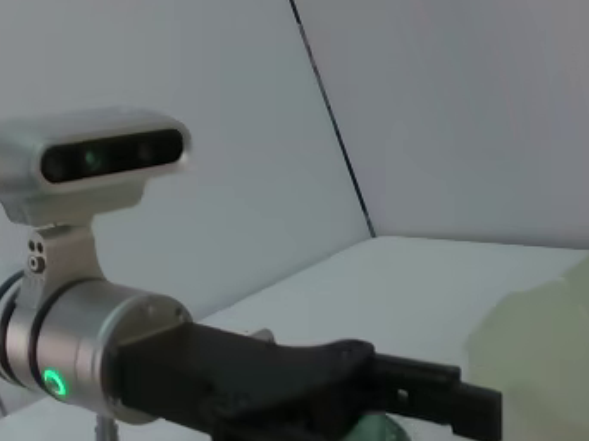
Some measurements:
Measure the surface at <164, 185> to the surface at <365, 242>, straight line. [m] Digits only. -> 0.218
For this image, determine the depth of the surface at <171, 86>. [m] Digits only. -> 0.961
Determine whether the surface at <365, 242> is positioned farther from the camera than the surface at <505, 226>. Write 1 for yes and 0 for no. -> 1
